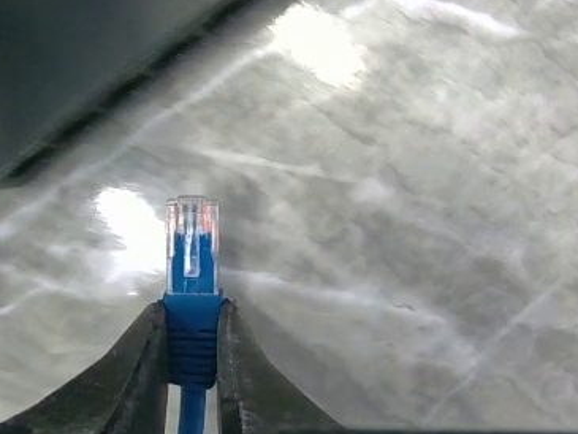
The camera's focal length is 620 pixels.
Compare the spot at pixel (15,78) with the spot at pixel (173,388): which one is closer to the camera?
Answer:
spot at pixel (15,78)
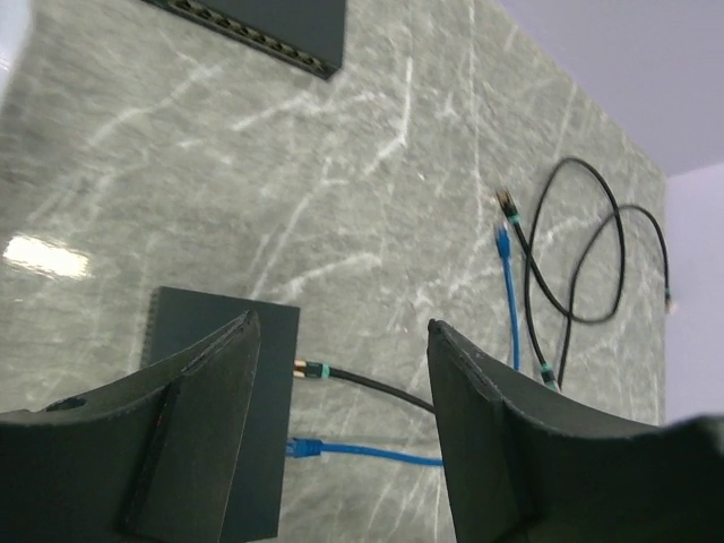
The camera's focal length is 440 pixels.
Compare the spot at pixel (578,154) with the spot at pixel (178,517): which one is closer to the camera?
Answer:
spot at pixel (178,517)
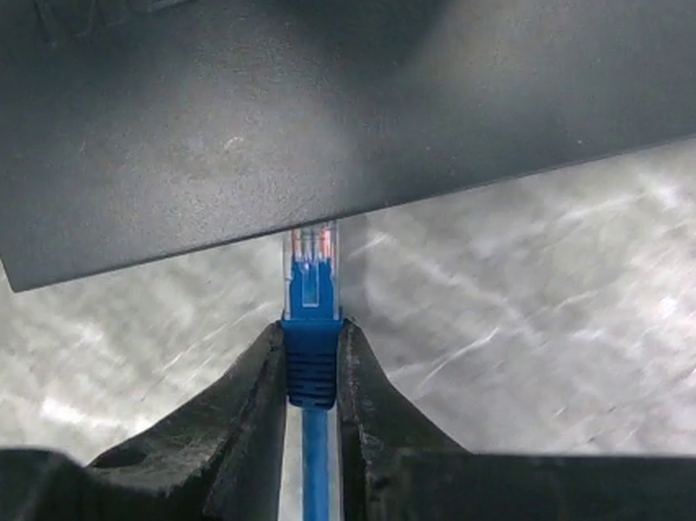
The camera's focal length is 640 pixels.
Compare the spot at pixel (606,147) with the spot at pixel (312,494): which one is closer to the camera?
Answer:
spot at pixel (606,147)
